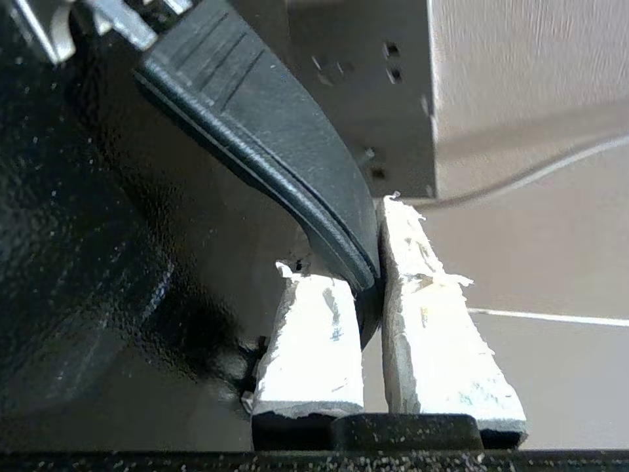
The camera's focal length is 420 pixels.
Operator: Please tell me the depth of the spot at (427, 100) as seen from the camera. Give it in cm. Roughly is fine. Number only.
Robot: 28
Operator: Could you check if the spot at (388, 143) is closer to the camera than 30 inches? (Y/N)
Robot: Y
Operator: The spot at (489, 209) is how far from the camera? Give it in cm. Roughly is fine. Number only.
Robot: 37
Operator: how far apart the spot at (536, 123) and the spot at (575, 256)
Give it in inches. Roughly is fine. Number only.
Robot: 7
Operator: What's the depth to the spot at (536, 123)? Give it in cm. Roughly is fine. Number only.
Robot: 29
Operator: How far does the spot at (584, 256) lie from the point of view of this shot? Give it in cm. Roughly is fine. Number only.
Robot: 40
